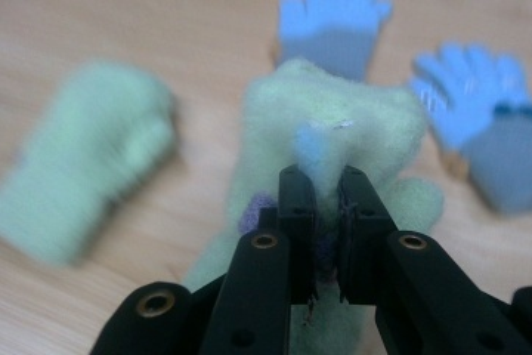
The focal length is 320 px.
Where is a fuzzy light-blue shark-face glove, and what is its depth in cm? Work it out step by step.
Location: (102, 138)
Edges: (21, 251), (147, 73)
Size in the image = √((147 − 21)² + (251 − 73)²) = 218 px
Physical size ≈ 10.8 cm
Depth = focal length × physical size ÷ size in the image = 320 × 10.8 ÷ 218 = 15.9 cm
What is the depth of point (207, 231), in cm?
16.4
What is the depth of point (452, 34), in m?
0.25
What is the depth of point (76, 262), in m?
0.15
